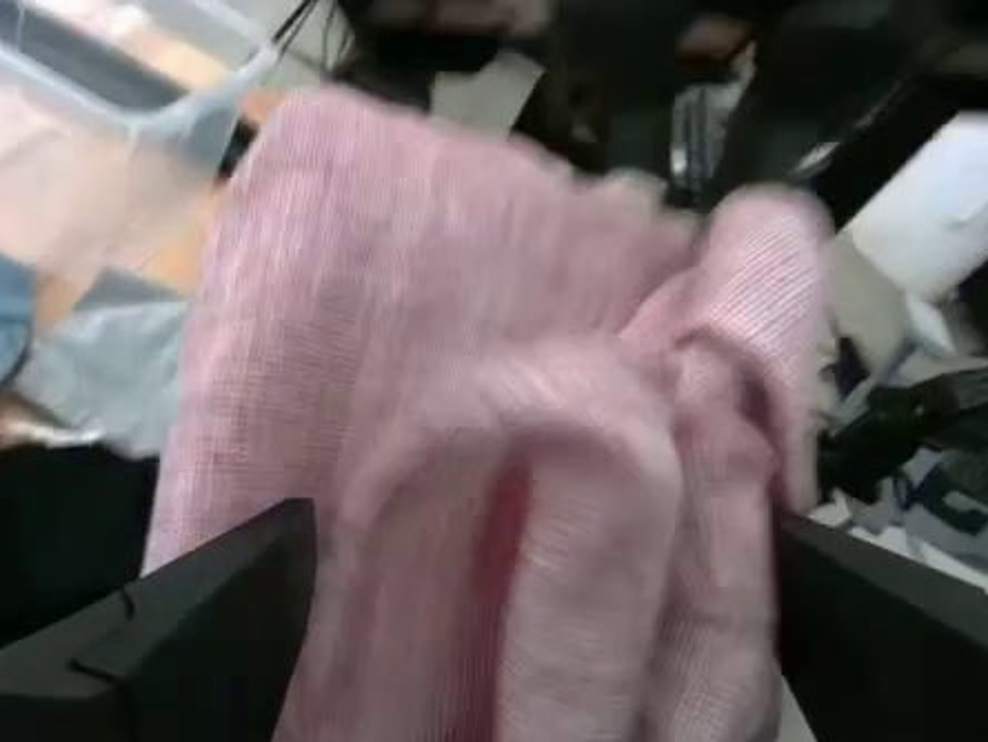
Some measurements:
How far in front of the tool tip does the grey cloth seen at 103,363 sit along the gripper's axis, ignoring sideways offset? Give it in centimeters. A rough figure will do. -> 33 cm in the pointing direction.
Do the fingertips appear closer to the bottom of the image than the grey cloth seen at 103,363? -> Yes.
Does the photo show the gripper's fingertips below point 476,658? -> No.
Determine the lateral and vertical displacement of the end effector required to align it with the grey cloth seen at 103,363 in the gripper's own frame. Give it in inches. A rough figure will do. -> Shift 9 in left and 3 in down.
